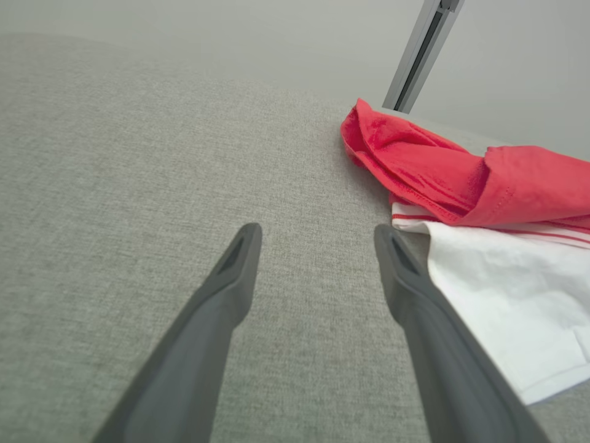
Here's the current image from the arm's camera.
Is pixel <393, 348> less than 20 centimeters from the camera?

Yes.

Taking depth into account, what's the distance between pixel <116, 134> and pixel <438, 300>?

22 centimeters.

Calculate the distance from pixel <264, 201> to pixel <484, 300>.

14 centimeters.

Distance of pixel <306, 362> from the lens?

13 centimeters.

